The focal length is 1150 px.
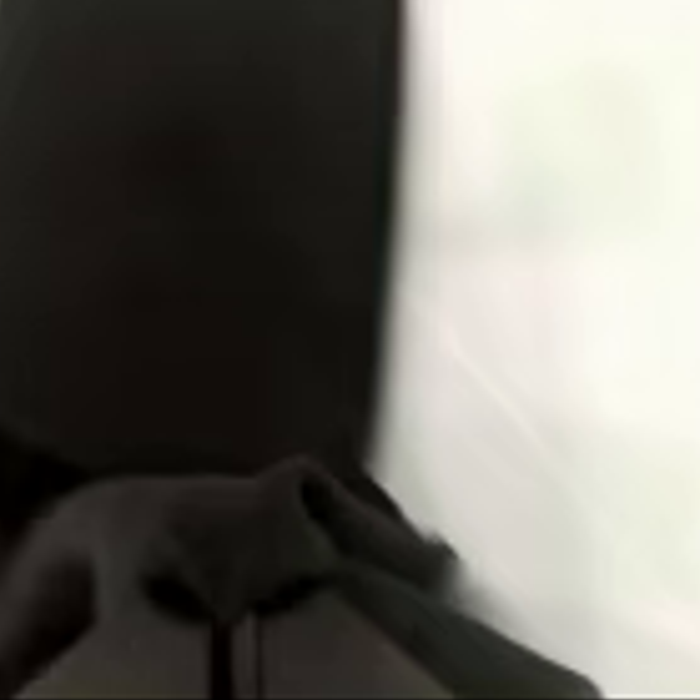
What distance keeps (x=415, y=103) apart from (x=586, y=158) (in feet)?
0.152

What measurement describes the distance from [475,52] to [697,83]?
0.169ft

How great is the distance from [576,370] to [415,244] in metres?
0.051

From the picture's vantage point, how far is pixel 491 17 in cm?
26.6

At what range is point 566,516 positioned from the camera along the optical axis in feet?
0.957

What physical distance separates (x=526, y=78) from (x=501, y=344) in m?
0.065

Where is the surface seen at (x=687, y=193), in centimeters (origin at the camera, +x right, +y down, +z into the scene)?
(7.0, -3.3, 25.0)

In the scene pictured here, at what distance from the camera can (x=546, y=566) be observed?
0.982ft

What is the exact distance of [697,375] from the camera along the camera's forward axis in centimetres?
26.2

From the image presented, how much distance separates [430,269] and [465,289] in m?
0.011

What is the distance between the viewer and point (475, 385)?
297mm

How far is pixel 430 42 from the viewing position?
0.910ft

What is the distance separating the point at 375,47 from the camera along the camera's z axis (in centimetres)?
28.6

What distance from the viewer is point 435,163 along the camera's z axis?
0.939 feet

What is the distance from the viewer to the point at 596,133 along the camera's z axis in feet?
0.849

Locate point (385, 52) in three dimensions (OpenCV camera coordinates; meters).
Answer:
(0.008, -0.073, 0.285)

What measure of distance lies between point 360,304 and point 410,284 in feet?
0.047

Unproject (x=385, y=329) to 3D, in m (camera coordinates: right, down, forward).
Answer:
(0.009, -0.005, 0.307)
